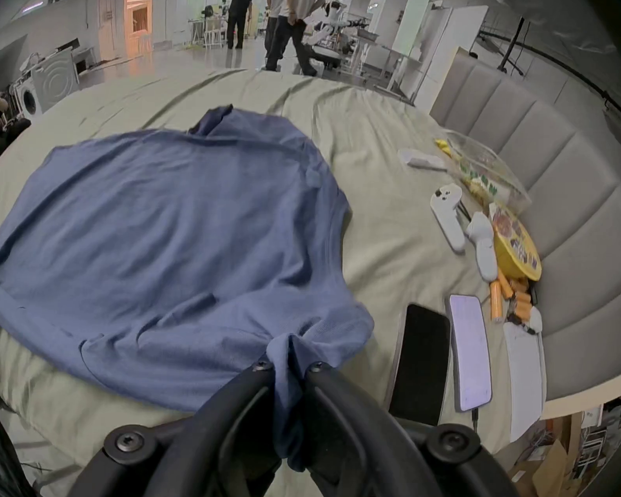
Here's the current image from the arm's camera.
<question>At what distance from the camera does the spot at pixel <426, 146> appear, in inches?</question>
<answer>The z-distance from the camera to the spot at pixel <426, 146> is 21.9 inches.</answer>
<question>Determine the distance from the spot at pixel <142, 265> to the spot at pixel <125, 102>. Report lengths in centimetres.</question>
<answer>The estimated distance from the spot at pixel <125, 102> to the spot at pixel <142, 265> is 61.8 centimetres.</answer>
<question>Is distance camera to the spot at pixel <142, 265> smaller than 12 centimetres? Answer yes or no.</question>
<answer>No.</answer>
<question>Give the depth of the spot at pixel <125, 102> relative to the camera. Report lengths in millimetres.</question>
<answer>The distance from the camera to the spot at pixel <125, 102> is 411 millimetres.</answer>
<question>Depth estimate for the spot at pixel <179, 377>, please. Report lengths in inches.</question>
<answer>In this image, the depth of the spot at pixel <179, 377> is roughly 5.8 inches.</answer>
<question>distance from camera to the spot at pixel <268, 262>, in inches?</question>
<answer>The distance between the lens and the spot at pixel <268, 262> is 9.6 inches.</answer>
